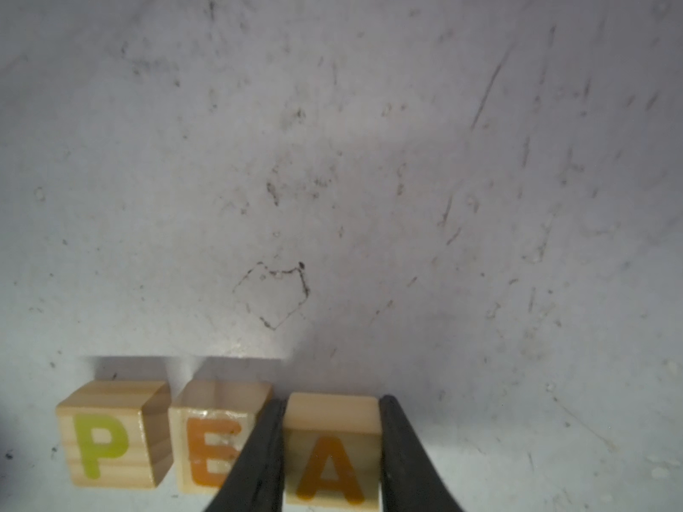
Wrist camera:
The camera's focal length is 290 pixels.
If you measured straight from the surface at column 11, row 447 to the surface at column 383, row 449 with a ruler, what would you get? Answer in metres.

Around 0.149 metres.

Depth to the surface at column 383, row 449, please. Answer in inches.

3.1 inches.

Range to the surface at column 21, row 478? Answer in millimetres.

It's roughly 112 millimetres from the lens.

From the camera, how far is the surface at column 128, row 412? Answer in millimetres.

89 millimetres from the camera.

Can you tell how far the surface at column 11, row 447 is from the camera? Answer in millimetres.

Maybe 110 millimetres.

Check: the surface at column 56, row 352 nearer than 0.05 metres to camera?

no

